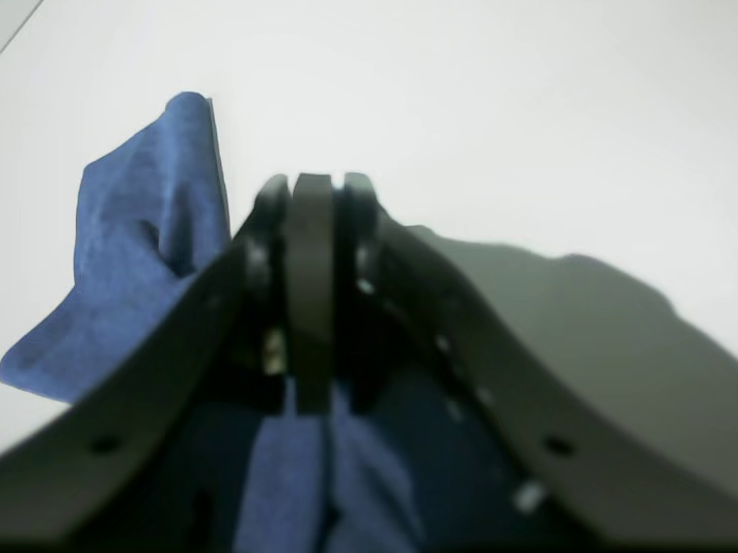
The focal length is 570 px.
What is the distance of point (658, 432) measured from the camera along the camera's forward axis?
0.543ft

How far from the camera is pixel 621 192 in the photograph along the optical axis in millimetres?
182

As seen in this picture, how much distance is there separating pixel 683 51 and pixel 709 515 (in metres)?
0.167

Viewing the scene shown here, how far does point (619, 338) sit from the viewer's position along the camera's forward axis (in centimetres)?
17.6

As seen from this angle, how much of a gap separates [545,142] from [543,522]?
0.168m

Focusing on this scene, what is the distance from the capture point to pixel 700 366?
0.528 feet

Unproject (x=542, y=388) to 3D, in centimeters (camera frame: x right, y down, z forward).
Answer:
(2.1, 1.3, 6.9)

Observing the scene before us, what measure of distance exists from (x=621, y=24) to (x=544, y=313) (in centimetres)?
10.1

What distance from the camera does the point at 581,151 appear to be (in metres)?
0.192

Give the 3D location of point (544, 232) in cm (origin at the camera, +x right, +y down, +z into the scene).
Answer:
(6.0, -1.5, 19.6)

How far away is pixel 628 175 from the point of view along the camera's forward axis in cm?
18.1

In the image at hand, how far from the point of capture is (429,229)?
0.224 metres

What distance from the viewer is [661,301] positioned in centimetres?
16.8

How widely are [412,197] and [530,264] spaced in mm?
59

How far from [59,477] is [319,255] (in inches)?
1.95

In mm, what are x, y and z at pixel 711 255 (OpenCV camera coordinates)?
(99, -6, 165)

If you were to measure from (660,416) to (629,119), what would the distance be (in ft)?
0.304

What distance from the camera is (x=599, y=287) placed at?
18.0 centimetres
